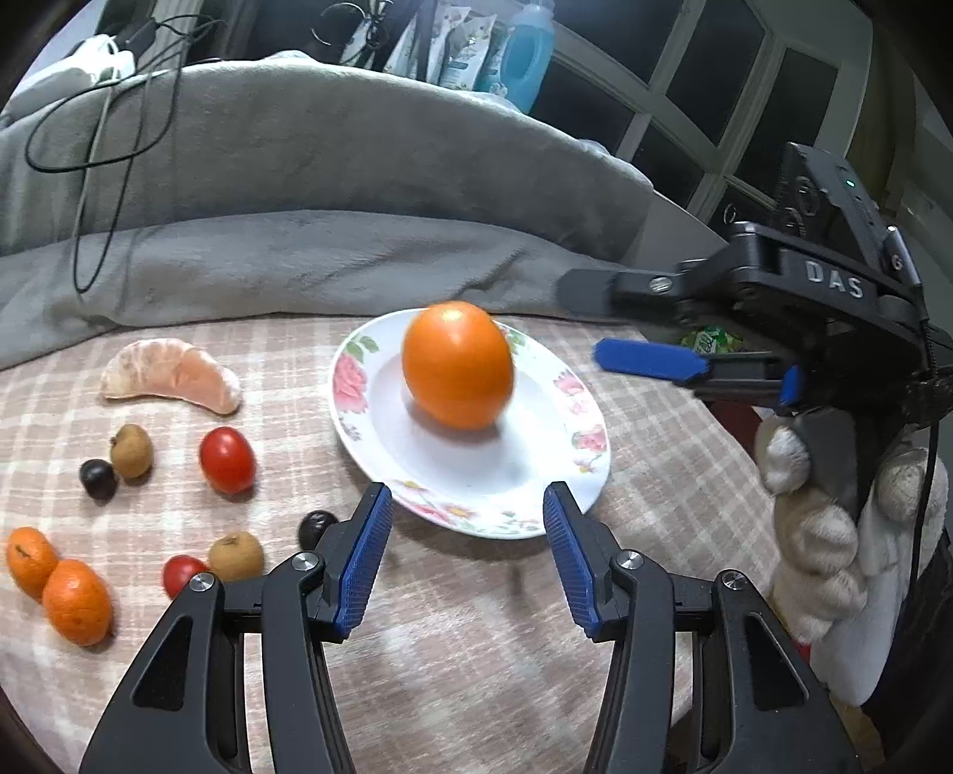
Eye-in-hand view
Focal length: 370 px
Wider than 3 centimetres? I mean the big orange. Return a boolean.
Answer: true
how far is it the white plate at (581, 477) to the checked cloth at (477, 655)
Answer: 11.9 centimetres
How far would I have to move to get from the grey blanket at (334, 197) to the big orange at (457, 365) in a straight line?
Answer: 19.8 centimetres
